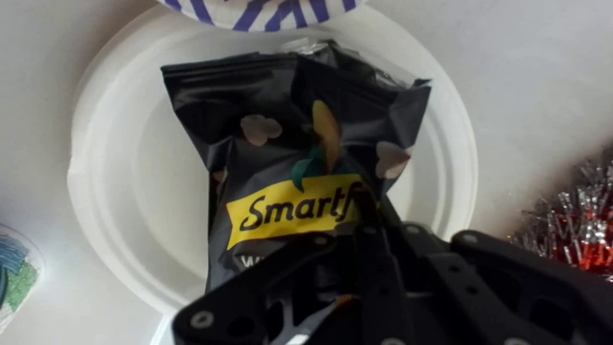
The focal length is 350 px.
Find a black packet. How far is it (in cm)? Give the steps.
Pixel: (241, 96)
Opposite edges: (209, 173), (417, 131)
Apparent size = sqrt((417 - 209)**2 + (173 - 131)**2) = 212 px
Physical size ~ 8.8 cm
Depth = focal length * physical size / apparent size = 350 * 8.8 / 212 = 14.5 cm
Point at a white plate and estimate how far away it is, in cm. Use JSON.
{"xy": [137, 173], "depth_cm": 20.7}
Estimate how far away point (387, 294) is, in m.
0.087
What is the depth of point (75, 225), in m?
0.229
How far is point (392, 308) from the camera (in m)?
0.081
